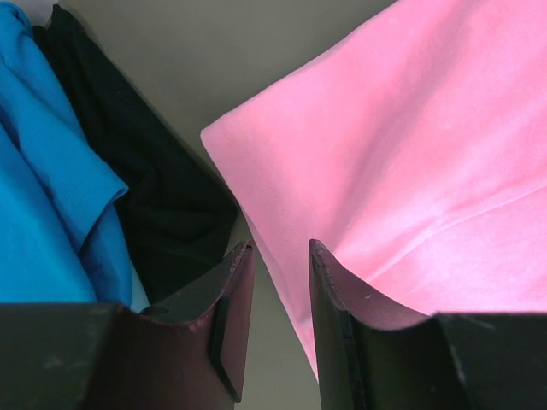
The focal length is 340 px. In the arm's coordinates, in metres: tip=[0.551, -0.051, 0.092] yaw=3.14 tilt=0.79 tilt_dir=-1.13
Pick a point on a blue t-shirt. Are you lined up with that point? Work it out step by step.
Blue t-shirt: pixel (63, 251)
Spot straight below the gripper: (320, 221)
Gap right in the image ~ -0.096 m
Gap up in the image ~ -0.003 m
Image right, in the arm's axes = (cos(yaw), sin(yaw)) = (cos(3.14), sin(3.14)) = (-1.000, 0.002)
Image up, in the arm's axes = (-sin(yaw), cos(yaw)) = (-0.002, -1.000)
Move = gap right * image right + gap up * image up = -0.096 * (-1.000, 0.002) + (-0.003) * (-0.002, -1.000) = (0.096, 0.003) m
Goal = tip + move = (0.551, -0.051) + (0.096, 0.003) = (0.647, -0.048) m
Length of the move = sqrt(0.096**2 + 0.003**2) = 0.096 m
Lined up (within 0.02 m)? 0.096 >= 0.02, so no
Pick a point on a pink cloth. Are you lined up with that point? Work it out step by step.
Pink cloth: pixel (397, 151)
Spot straight below the gripper: (320, 221)
Gap right in the image ~ 0.043 m
Gap up in the image ~ 0.042 m
Image right, in the arm's axes = (cos(yaw), sin(yaw)) = (cos(3.14), sin(3.14)) = (-1.000, 0.002)
Image up, in the arm's axes = (-sin(yaw), cos(yaw)) = (-0.002, -1.000)
Move = gap right * image right + gap up * image up = 0.043 * (-1.000, 0.002) + 0.042 * (-0.002, -1.000) = (-0.043, -0.042) m
Goal = tip + move = (0.551, -0.051) + (-0.043, -0.042) = (0.508, -0.093) m
Length of the move = sqrt((-0.043)**2 + (-0.042)**2) = 0.060 m
Lined up (within 0.02 m)? 0.060 >= 0.02, so no
